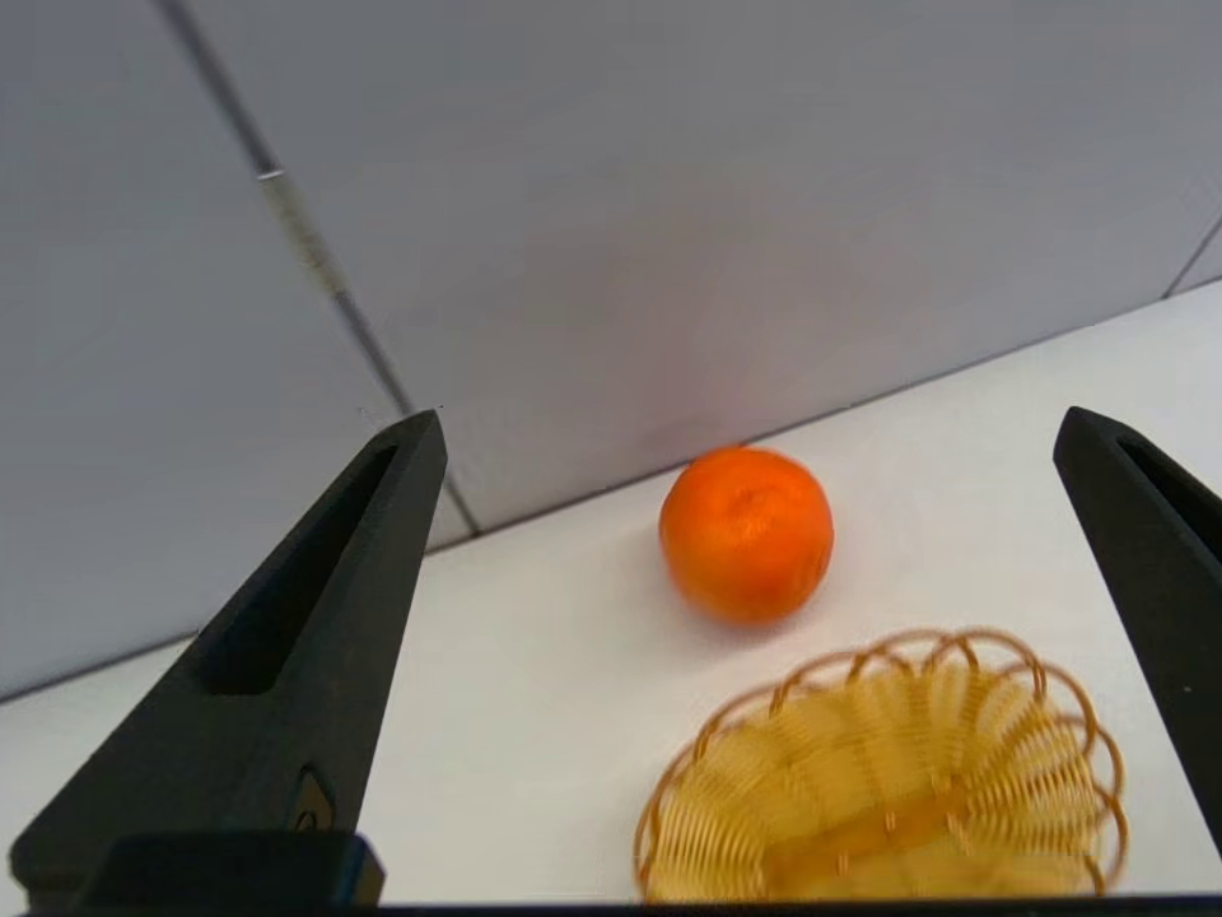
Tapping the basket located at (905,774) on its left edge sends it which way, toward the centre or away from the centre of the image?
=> away from the centre
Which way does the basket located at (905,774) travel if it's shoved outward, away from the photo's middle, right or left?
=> right
